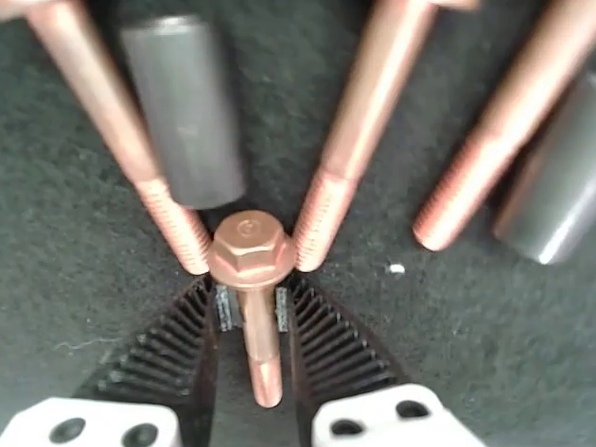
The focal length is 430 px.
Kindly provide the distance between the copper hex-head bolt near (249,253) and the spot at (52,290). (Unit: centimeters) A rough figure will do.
8
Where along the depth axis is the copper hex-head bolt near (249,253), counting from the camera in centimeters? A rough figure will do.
10
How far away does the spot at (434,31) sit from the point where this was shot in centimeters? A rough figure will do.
8
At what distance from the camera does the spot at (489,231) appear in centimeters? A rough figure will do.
11
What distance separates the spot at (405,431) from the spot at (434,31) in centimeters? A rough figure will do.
7
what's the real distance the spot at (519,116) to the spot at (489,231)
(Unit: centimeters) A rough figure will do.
4
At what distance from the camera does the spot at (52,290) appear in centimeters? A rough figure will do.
14
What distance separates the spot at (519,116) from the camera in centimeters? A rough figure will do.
8
